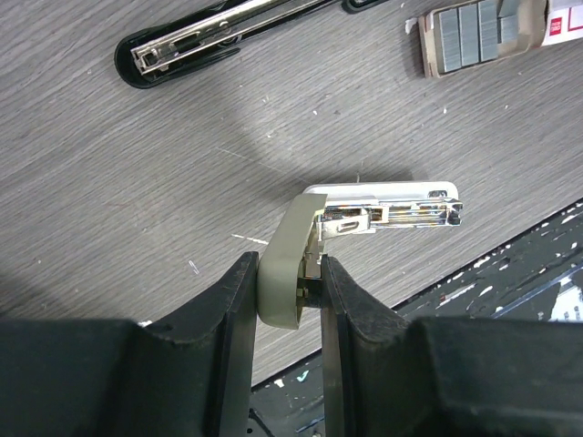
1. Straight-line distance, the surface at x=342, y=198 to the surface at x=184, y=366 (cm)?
About 17.2 cm.
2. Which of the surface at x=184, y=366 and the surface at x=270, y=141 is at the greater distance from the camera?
The surface at x=270, y=141.
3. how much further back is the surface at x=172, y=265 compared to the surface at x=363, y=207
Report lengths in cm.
About 4.6 cm.
